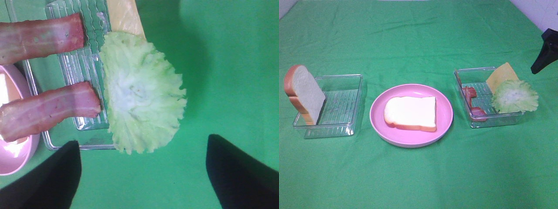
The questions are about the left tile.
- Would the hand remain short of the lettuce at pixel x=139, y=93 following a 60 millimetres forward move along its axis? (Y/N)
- Y
